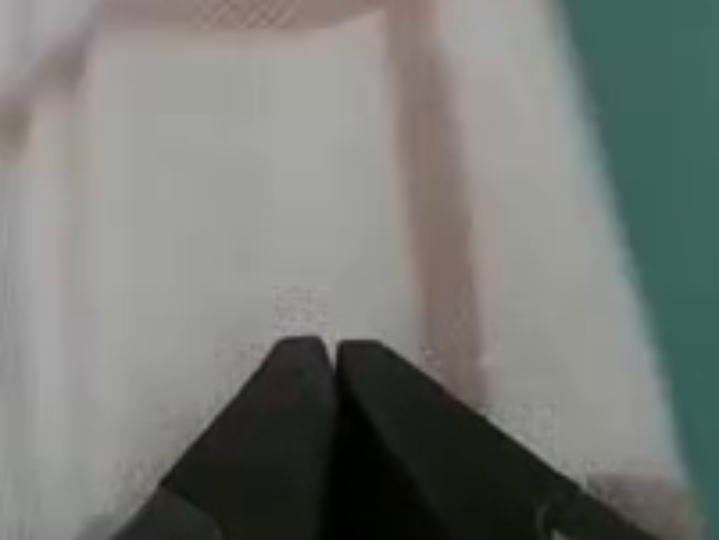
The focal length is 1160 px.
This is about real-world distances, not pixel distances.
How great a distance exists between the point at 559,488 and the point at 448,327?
0.04 metres

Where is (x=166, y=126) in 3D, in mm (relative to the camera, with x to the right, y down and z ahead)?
(-22, -16, 127)

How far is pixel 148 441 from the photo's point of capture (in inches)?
4.41

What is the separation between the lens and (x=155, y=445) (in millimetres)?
112

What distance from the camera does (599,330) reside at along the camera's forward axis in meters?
0.12

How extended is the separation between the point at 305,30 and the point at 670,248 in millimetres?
50

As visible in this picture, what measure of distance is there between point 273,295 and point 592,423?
3.3 cm

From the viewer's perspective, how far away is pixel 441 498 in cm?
7.6

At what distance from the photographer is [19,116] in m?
0.14

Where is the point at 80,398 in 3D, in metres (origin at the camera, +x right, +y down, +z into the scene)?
(-0.028, 0.013, 0.115)

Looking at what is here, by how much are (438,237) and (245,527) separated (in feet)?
0.18

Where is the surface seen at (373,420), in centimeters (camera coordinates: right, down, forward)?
(0.1, 1.1, 8.9)

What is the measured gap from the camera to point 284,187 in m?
0.12

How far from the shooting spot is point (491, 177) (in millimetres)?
121

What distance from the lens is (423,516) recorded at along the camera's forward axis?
7.5cm

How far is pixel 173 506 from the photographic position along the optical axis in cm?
7.3

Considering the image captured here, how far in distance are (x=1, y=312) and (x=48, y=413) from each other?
1.4cm
